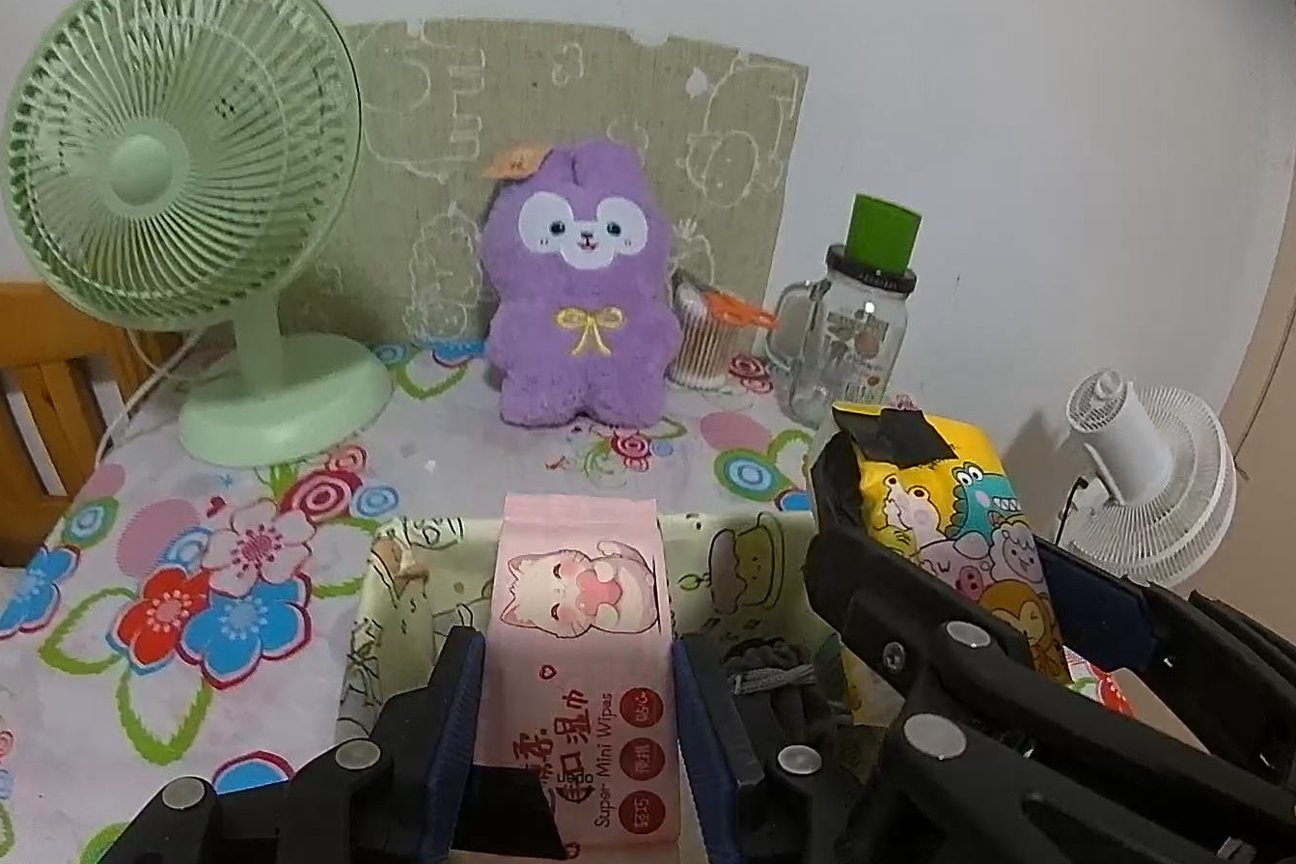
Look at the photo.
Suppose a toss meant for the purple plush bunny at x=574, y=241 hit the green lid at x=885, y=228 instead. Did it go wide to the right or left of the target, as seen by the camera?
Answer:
right
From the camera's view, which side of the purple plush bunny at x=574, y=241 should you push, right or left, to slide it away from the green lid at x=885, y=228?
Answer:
right
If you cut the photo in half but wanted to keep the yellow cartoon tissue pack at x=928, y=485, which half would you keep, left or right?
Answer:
right
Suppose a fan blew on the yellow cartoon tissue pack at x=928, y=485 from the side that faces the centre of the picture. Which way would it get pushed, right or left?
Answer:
right
